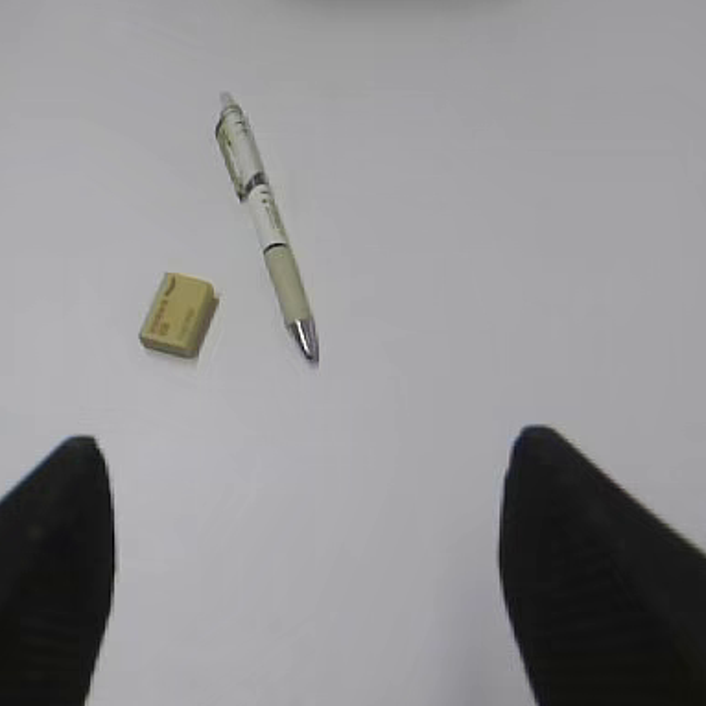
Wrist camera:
Measured along the approach axis, the fingertips are short of the eraser at pixel <174, 329> by 9 inches.
Measured along the approach axis, the fingertips are short of the pen at pixel <238, 148> by 12 inches.
In the left-right direction, the eraser at pixel <174, 329> is displaced from the claw by 2 inches to the left.
Centering the tool tip on the pen at pixel <238, 148> calls for a sideways translation of 1 inch to the left.
